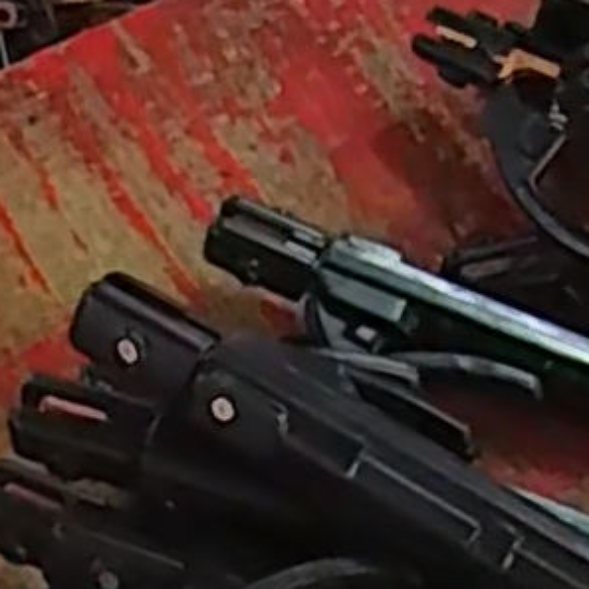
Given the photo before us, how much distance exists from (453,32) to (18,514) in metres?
0.266

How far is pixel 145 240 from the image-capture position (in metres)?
0.532

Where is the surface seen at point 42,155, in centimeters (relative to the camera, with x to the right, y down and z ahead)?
(-10.7, -5.9, 54.9)

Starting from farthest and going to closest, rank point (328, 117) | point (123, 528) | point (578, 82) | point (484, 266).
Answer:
point (328, 117)
point (484, 266)
point (578, 82)
point (123, 528)

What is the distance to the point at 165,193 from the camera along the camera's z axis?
54.3 cm

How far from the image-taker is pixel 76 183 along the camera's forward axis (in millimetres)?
543

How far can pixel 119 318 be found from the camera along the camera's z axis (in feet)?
1.254

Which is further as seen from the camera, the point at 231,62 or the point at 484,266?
the point at 231,62

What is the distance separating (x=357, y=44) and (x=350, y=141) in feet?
0.171

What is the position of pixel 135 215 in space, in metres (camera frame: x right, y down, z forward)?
(-0.067, -0.033, 0.539)

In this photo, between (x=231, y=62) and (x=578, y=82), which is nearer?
(x=578, y=82)

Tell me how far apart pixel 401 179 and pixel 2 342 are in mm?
180

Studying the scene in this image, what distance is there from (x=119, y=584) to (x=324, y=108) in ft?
0.833

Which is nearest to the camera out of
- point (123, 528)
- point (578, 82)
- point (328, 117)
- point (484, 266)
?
point (123, 528)

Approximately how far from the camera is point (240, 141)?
1.817ft

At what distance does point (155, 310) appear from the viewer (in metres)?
0.385

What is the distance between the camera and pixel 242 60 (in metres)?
0.579

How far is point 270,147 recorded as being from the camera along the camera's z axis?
1.818 feet

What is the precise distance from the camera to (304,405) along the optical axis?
0.376 metres

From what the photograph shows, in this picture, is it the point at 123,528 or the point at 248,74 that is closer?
the point at 123,528

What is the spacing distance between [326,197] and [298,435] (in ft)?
0.630

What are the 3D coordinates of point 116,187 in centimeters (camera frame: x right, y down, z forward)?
(-7.6, -4.5, 54.5)

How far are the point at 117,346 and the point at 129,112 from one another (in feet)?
0.672
